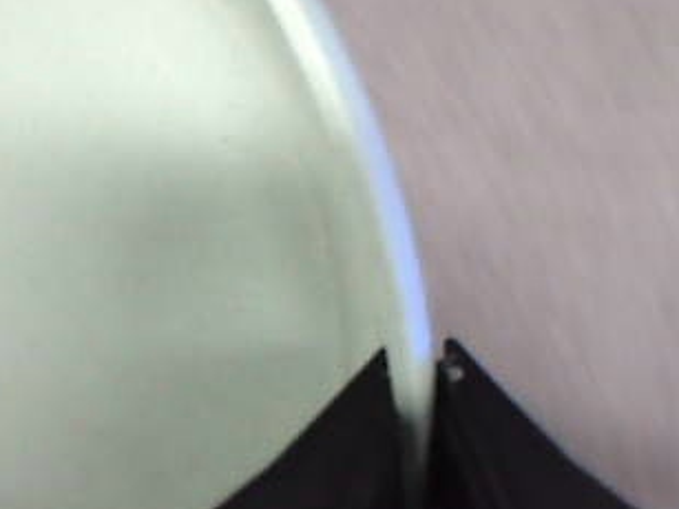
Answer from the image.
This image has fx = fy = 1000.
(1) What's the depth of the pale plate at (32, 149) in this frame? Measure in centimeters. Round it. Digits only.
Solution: 18
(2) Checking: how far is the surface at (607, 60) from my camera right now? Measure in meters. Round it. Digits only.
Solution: 0.28
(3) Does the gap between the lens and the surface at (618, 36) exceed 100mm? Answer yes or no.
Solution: Yes.
